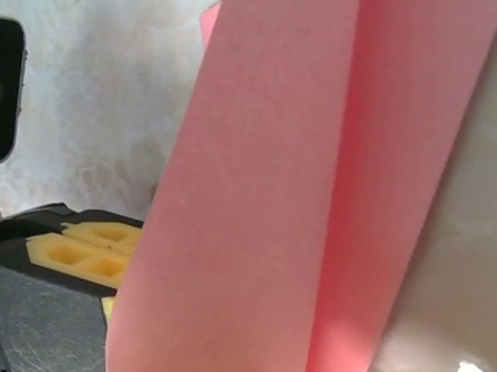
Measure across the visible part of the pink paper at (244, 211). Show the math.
Actual size ≈ 3.1 cm
Edges: (156, 196), (326, 225)
Size in pixels = sqrt((326 - 156)^2 + (225 - 196)^2) = 172 px
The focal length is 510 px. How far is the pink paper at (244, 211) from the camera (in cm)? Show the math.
Distance = focal length * actual size / size in pixels = 510 * 3.1 / 172 = 9.2 cm
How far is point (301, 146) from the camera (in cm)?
8.6
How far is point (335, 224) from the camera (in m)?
0.103
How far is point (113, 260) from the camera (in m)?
0.124
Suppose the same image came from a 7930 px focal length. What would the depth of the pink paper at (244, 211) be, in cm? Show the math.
Distance = focal length * actual size / size in pixels = 7930 * 3.1 / 172 = 142.9 cm
